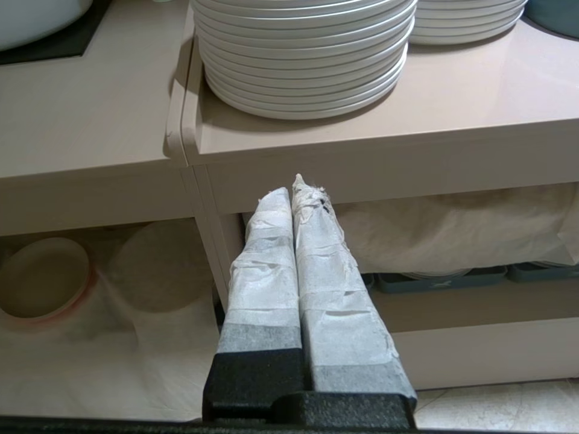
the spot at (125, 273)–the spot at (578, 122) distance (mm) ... 760
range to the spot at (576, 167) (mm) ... 463
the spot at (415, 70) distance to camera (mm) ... 475
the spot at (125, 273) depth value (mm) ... 776
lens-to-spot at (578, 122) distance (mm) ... 405
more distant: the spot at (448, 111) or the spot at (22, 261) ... spot at (22, 261)
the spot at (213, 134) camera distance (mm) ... 400
